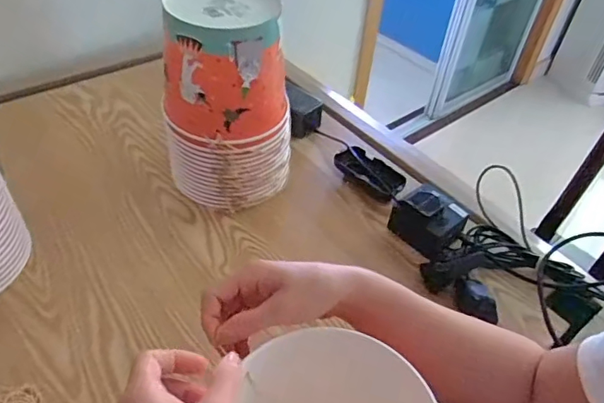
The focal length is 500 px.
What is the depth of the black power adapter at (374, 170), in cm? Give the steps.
Edges: (338, 152), (399, 192)
True size ≈ 10.6 cm
Size in pixels = √((399 − 338)² + (192 − 152)²) = 73 px
Depth = focal length × true size / size in pixels = 500 × 10.6 / 73 = 72.6 cm
